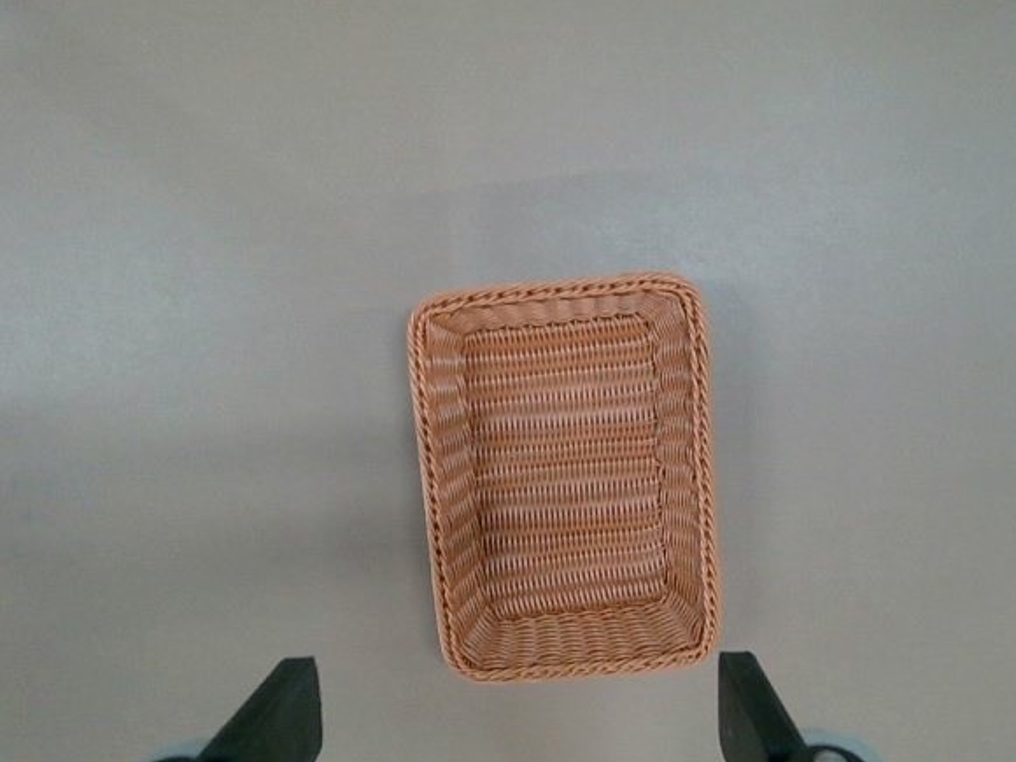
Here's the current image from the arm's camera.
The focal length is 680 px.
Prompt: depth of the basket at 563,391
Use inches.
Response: About 24.0 inches from the camera.

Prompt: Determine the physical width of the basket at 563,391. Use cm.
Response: Somewhere near 24.1 centimeters.

